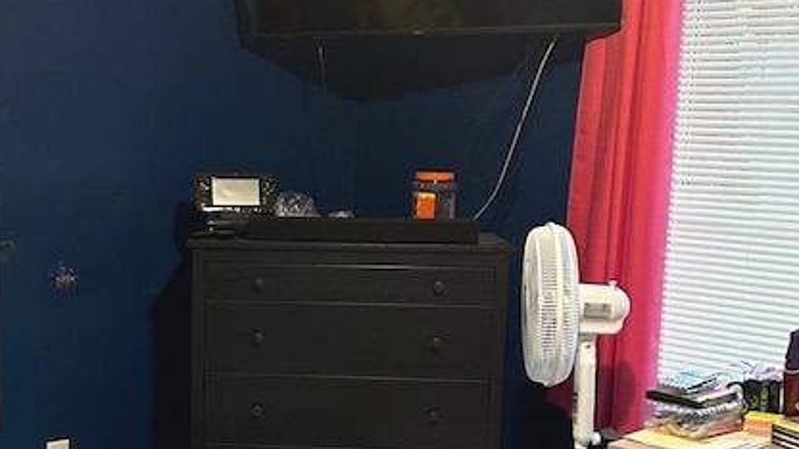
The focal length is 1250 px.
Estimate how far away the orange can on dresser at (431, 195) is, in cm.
350.6
